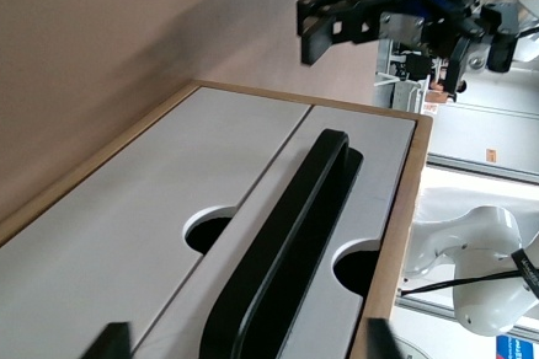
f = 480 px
**Question:** Specify the displacement of the fingertips to the handle at 277,262, resolved along the gripper's left-right, up-down and forward-back axes. Use a full sentence.
**Answer:** The hand-frame displacement from the fingertips to the handle at 277,262 is 0.4in right, 0.6in up and 1.3in forward.

